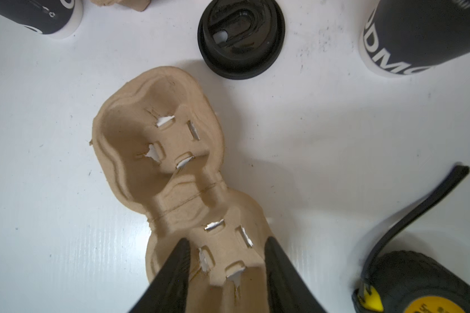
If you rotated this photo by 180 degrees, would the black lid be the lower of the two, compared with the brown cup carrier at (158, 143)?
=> yes
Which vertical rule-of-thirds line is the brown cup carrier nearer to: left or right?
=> left
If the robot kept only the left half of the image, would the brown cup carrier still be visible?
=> yes
